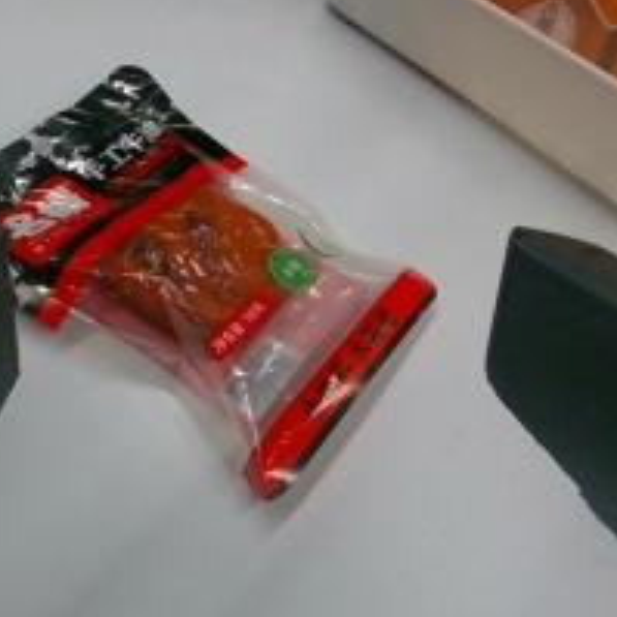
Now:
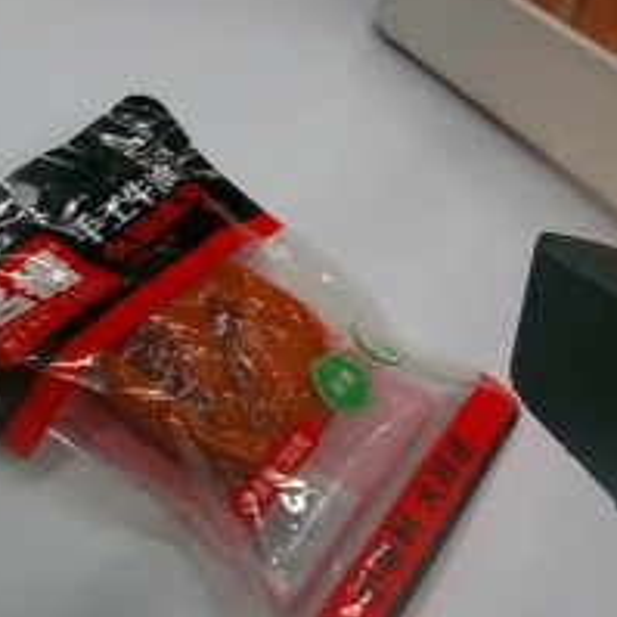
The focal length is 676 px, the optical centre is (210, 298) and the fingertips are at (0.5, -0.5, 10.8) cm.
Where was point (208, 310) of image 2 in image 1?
[187, 221]
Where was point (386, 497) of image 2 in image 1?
[325, 350]
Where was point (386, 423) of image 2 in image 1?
[325, 298]
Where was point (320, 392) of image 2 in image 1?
[274, 275]
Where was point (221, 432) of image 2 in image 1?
[199, 302]
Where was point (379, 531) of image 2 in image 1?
[320, 373]
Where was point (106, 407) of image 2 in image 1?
[113, 290]
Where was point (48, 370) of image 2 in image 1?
[68, 266]
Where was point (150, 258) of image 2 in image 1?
[142, 188]
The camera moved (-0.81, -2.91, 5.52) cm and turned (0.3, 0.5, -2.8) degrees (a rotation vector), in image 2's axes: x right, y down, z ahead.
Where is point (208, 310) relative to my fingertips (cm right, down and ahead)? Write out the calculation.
In image 1: (187, 221)
Lens distortion: small
Without the rotation = (187, 221) rotated by (-0.3, -0.5, 2.8) degrees = (185, 223)
Parallax in y = 223 − 310 = -87 px
Pixels from centre = 223 − 298 = -75 px
Depth = (focal length × move down − pixels from centre × move ahead) / parallax = (676 × (-2.91) − (-75) × 5.52) / (-87) = (-1967.16 − (-414)) / (-87) = -1553.16 / (-87) = 17.9 cm
Right of the camera = (x − centre x) × depth / focal length = (208 − 210) × 17.9 / 676 = -0.1 cm
Down from the camera = (y − centre y) × depth / focal length = (310 − 298) × 17.9 / 676 = 0.3 cm
Offset = (right, down, depth) − fingertips = (-0.1, 0.3, 17.9) − (0.5, -0.5, 10.8) = (-0.6, 0.8, 7.1) cm
Between the fingers? no
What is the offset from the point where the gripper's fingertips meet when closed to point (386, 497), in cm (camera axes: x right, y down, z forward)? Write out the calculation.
In image 1: (325, 350)
Lens distortion: small
Without the rotation = (325, 350) rotated by (-0.3, -0.5, 2.8) degrees = (316, 359)
Parallax in y = 359 − 497 = -138 px
Pixels from centre = 359 − 298 = 61 px
Depth = (focal length × move down − pixels from centre × move ahead) / parallax = (676 × (-2.91) − 61 × 5.52) / (-138) = (-1967.16 − 336.72) / (-138) = -2303.88 / (-138) = 16.7 cm
Right of the camera = (x − centre x) × depth / focal length = (386 − 210) × 16.7 / 676 = 4.3 cm
Down from the camera = (y − centre y) × depth / focal length = (497 − 298) × 16.7 / 676 = 4.9 cm
Offset = (right, down, depth) − fingertips = (4.3, 4.9, 16.7) − (0.5, -0.5, 10.8) = (3.8, 5.4, 5.9) cm
Between the fingers? no
